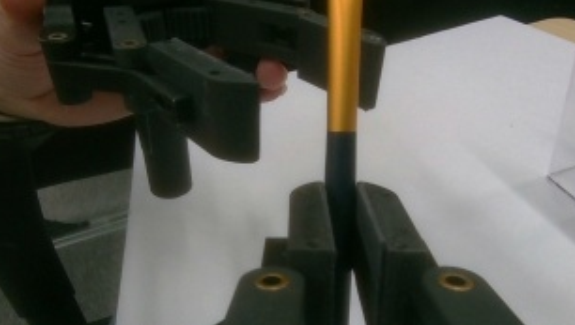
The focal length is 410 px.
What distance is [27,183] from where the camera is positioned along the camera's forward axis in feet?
1.287

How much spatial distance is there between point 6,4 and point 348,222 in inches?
6.46

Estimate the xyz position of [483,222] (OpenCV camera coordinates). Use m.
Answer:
(0.129, 0.040, 0.262)

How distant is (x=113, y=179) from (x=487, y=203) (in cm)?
151.6

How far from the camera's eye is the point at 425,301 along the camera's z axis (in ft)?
0.204

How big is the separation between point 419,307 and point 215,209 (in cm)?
27.2

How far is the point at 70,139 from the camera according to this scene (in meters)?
1.410

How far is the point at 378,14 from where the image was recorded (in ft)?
3.402

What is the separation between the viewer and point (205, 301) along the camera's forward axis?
0.252 metres

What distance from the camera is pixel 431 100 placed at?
0.401 meters

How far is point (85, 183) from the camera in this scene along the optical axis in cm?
157.9

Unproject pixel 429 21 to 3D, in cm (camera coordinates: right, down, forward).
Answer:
(36.7, -36.2, 106.1)

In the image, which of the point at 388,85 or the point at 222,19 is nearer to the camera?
the point at 222,19

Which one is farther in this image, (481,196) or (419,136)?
(419,136)

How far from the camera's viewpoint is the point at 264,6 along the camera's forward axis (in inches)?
6.60

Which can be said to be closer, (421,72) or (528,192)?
(528,192)

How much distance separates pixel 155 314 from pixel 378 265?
21.8 cm
